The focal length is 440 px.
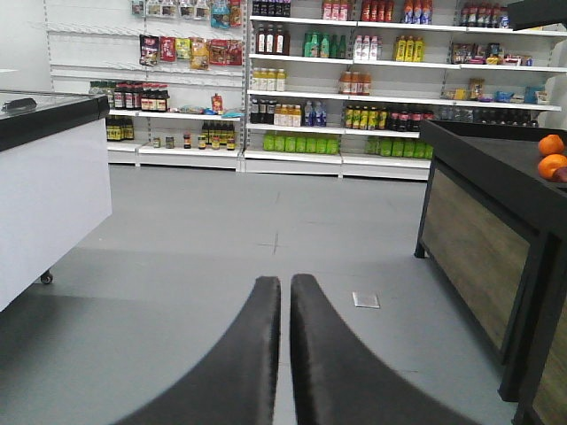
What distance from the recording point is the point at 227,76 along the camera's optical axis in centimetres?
409.0

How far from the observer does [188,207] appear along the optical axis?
3043 mm

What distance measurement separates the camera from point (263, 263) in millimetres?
2286

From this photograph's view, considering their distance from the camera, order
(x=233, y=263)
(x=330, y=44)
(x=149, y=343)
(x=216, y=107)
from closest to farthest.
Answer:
1. (x=149, y=343)
2. (x=233, y=263)
3. (x=330, y=44)
4. (x=216, y=107)

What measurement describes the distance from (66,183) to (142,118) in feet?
9.042

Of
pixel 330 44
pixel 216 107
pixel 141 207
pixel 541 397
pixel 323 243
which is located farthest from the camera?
pixel 216 107

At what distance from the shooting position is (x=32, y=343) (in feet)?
5.222

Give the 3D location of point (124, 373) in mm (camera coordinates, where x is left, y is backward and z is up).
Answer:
(515, -1473, -585)

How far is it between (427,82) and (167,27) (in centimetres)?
241.4

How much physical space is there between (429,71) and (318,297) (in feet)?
14.091

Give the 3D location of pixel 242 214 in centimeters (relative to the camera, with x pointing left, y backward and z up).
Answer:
(25.4, -296.5, -11.5)

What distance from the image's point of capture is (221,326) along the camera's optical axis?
1747 millimetres

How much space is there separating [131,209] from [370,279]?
166.7 cm

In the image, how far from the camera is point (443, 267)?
2045mm

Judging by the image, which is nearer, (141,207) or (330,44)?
(141,207)

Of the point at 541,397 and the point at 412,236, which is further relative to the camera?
the point at 412,236

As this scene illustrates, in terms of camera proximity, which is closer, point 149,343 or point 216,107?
point 149,343

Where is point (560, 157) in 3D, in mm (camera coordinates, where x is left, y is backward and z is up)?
(-886, -1391, 128)

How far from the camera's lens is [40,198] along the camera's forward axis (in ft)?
4.512

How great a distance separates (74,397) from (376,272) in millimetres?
1457

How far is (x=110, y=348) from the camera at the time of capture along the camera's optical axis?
1.592m

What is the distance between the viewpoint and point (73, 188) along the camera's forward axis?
159.1 centimetres

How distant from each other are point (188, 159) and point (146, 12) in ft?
4.456
